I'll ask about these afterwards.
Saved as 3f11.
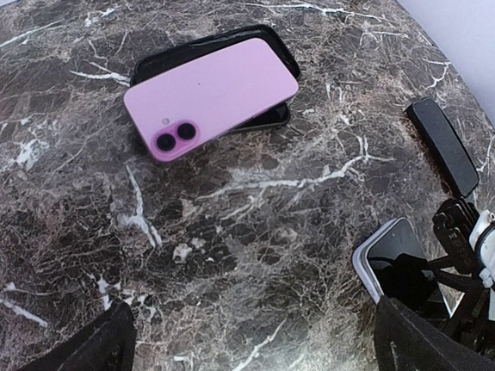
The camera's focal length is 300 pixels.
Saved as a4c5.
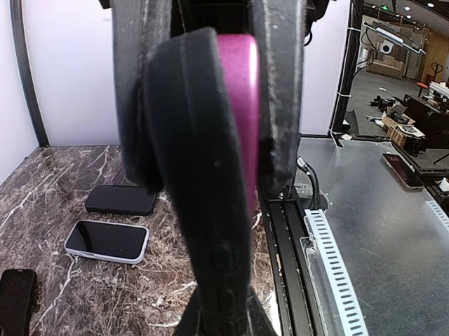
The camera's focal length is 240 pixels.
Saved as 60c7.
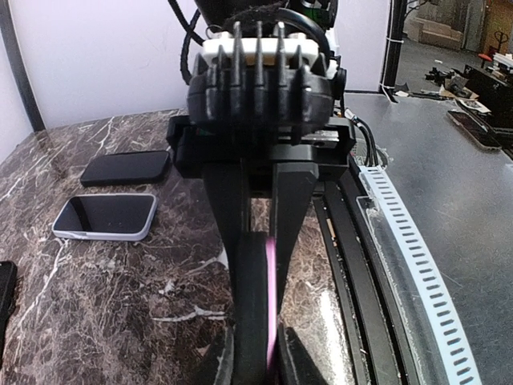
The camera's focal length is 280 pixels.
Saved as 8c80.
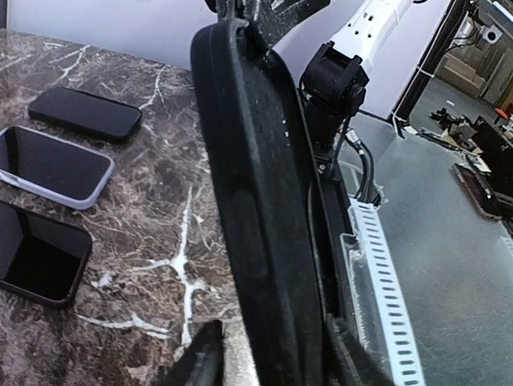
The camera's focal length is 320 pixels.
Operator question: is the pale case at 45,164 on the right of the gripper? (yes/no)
no

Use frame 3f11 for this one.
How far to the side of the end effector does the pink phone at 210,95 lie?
That's 0.035 m to the left.

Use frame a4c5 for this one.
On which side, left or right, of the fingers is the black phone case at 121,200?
Left.

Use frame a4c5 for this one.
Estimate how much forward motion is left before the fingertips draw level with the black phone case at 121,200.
About 0.329 m along the axis.

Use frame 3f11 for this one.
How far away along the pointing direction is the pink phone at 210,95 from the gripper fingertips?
Around 0.174 m forward.

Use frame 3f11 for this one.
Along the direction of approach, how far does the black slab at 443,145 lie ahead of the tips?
Roughly 0.264 m ahead of the tips.

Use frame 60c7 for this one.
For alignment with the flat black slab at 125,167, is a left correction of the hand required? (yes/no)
yes

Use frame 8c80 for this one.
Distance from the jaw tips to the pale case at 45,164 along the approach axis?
About 0.182 m, forward only.

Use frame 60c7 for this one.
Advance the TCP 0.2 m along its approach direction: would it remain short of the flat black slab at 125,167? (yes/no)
yes

